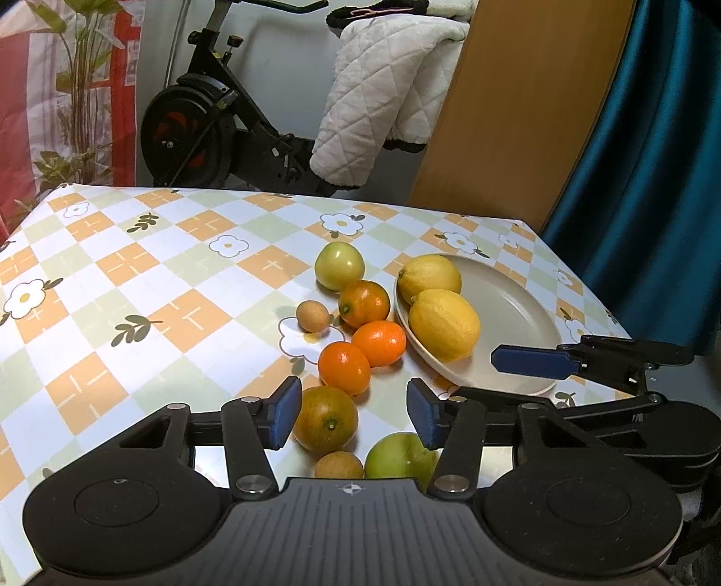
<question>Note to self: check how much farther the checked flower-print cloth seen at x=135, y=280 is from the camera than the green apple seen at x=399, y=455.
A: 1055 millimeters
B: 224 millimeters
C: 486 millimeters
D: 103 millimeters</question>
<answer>D</answer>
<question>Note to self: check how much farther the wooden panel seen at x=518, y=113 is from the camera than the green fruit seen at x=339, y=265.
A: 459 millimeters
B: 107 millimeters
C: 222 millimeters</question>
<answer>C</answer>
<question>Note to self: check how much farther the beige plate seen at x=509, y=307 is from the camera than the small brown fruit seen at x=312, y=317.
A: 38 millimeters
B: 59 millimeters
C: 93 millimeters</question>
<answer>C</answer>
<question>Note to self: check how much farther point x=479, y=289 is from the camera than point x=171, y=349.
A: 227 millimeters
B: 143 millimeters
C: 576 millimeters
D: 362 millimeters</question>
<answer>B</answer>
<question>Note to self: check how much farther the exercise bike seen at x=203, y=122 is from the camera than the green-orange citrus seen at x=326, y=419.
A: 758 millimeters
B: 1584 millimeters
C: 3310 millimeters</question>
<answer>A</answer>
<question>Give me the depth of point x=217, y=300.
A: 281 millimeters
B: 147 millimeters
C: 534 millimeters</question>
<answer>A</answer>
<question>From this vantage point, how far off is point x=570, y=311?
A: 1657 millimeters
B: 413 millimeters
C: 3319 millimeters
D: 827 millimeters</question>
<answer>B</answer>
